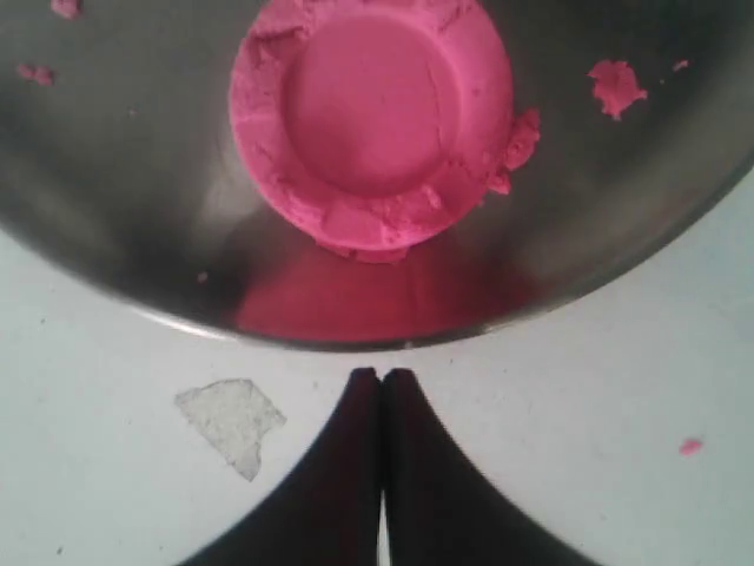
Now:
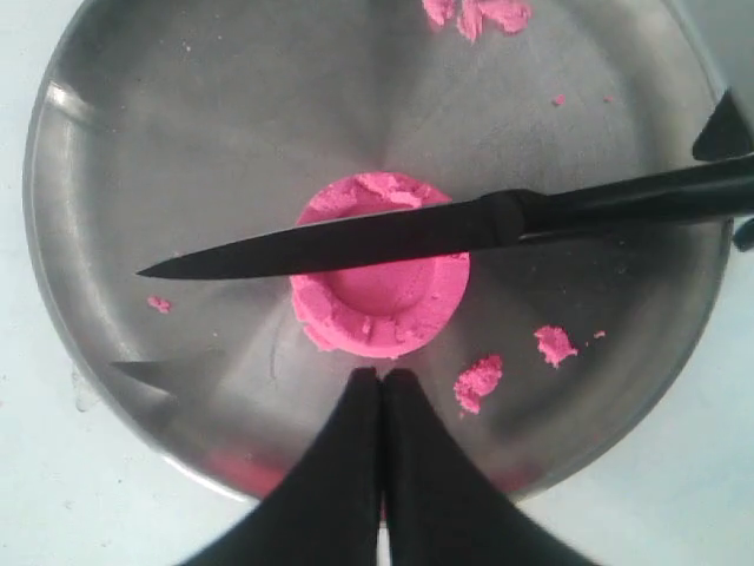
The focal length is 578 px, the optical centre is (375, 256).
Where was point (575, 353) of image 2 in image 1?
[644, 96]
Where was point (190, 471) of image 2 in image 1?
[121, 297]
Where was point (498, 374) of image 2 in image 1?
[535, 136]
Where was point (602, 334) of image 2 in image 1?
[684, 64]
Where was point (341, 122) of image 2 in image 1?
out of view
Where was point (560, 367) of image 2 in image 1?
[622, 118]
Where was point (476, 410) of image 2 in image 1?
[505, 191]
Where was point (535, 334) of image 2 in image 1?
[590, 74]
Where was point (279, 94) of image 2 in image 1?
out of view
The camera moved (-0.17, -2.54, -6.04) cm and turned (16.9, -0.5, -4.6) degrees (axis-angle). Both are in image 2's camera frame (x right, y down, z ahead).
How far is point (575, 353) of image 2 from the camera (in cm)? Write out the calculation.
Match in image 1: (644, 96)
Lens distortion: small
Without the rotation = (644, 96) rotated by (-16.9, 0.5, 4.6) degrees = (647, 291)
Shift in x = 647 - 575 = 72 px
Pixels from centre = 647 - 375 = 272 px
Depth = (focal length * move right - pixels from centre * move ahead) / shift = (578 * (-0.17) - 272 * (-6.04)) / 72 = (-98.26 - (-1642.88)) / 72 = 1544.62 / 72 = 21.5 cm
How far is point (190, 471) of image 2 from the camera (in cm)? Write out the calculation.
Match in image 1: (121, 297)
Lens distortion: small
Without the rotation = (121, 297) rotated by (-16.9, 0.5, 4.6) degrees = (102, 454)
Shift in x = 102 - 190 = -88 px
Pixels from centre = 102 - 375 = -273 px
Depth = (focal length * move right - pixels from centre * move ahead) / shift = (578 * (-0.17) - (-273) * (-6.04)) / (-88) = (-98.26 - 1648.92) / (-88) = -1747.18 / (-88) = 19.9 cm
